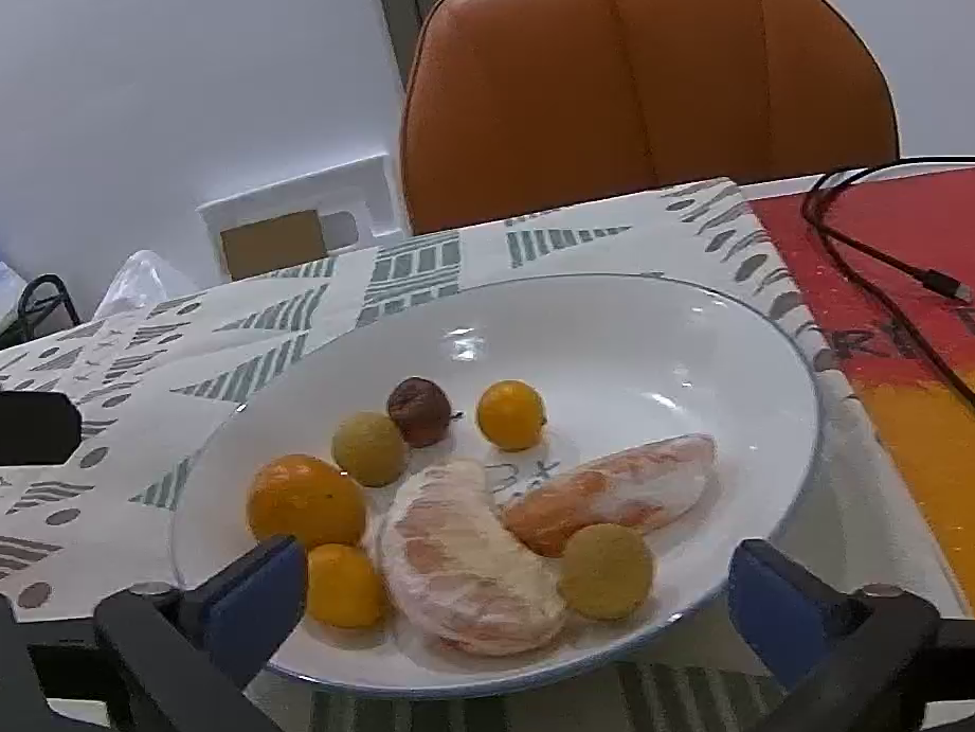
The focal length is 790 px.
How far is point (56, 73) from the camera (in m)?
1.552
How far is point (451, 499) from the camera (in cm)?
24.0
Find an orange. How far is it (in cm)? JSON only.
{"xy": [300, 498], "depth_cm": 22.9}
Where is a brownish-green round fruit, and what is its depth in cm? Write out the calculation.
Location: (606, 559)
Edges: (602, 618), (611, 524)
Size in pixels = sqrt((611 - 602)^2 + (618 - 524)^2) = 94 px
Real size: about 2.5 cm
Distance from the camera = focal length * real size / size in pixels = 790 * 2.5 / 94 = 21.0 cm
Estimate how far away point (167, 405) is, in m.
0.370
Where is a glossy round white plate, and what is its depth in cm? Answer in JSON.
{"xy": [629, 359], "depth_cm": 28.9}
